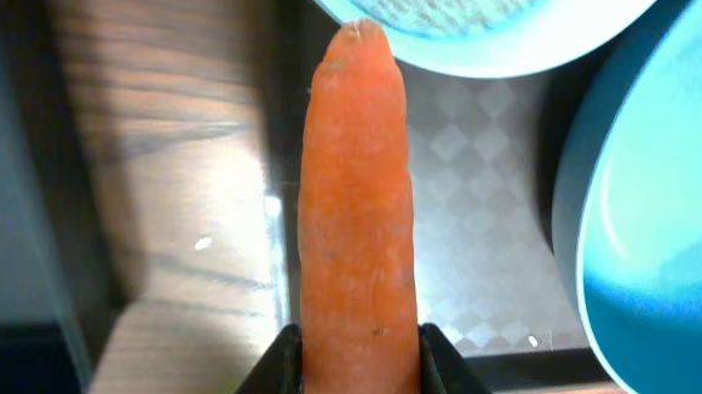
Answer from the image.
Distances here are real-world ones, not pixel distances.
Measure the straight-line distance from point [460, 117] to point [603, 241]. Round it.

About 9 centimetres

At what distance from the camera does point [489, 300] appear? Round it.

About 18 centimetres

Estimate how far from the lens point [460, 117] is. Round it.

About 15 centimetres

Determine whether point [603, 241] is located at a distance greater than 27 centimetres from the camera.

No

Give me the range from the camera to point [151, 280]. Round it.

About 17 centimetres

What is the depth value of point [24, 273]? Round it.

About 16 centimetres

